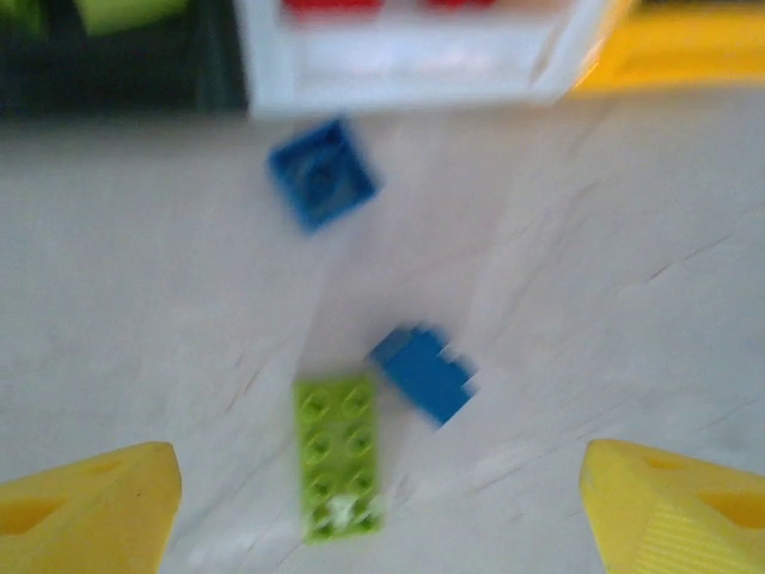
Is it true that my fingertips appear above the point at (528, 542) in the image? Yep.
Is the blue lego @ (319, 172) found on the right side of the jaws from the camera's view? Nope.
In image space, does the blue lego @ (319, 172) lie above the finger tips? Yep.
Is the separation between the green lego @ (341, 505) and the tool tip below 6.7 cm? Nope.
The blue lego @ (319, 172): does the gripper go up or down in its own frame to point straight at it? In the gripper frame, the vertical direction toward the blue lego @ (319, 172) is up.
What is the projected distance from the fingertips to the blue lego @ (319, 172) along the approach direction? Something like 104 mm.
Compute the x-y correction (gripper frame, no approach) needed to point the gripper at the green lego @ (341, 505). Move the gripper 14 mm to the left and 84 mm down.
